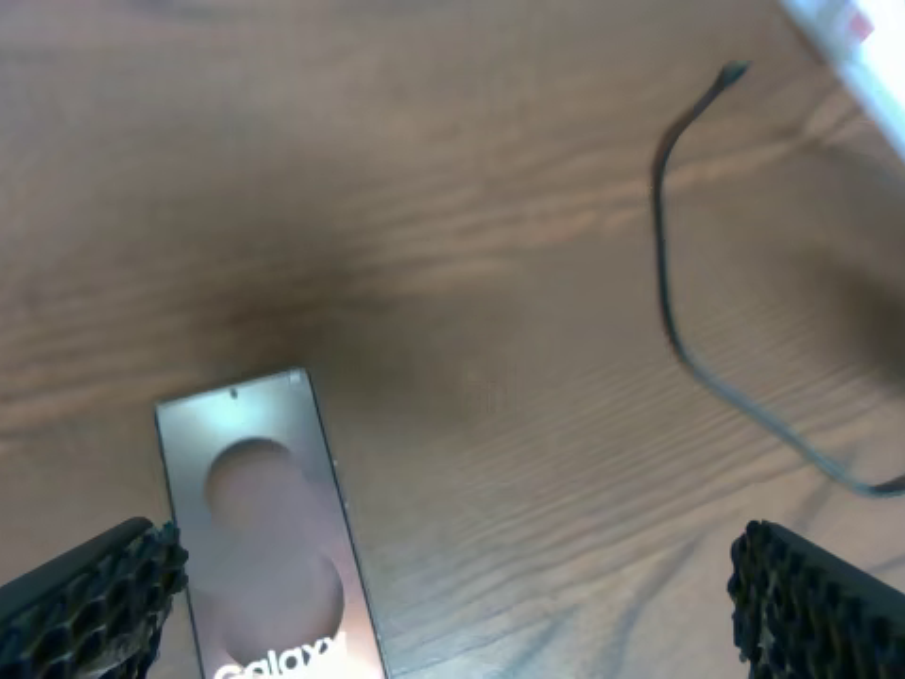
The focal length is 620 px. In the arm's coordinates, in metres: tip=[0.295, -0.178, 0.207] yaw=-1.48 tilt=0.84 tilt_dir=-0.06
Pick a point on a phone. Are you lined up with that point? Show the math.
Phone: pixel (261, 529)
Going straight down, the gripper lands at: (382, 572)
Offset right in the picture ≈ -0.058 m
Offset up in the picture ≈ 0.018 m
Picture right, in the arm's axes = (cos(yaw), sin(yaw)) = (cos(-1.48), sin(-1.48)) = (0.091, -0.996)
Picture up, in the arm's axes = (-sin(yaw), cos(yaw)) = (0.996, 0.091)
Move = offset right * picture right + offset up * picture up = -0.058 * (0.091, -0.996) + 0.018 * (0.996, 0.091) = (0.013, 0.059) m
Goal = tip + move = (0.295, -0.178) + (0.013, 0.059) = (0.308, -0.119) m
Length of the move = sqrt(0.013^2 + 0.059^2) = 0.060 m
Lined up (within 0.02 m)? 0.060 >= 0.02, so no
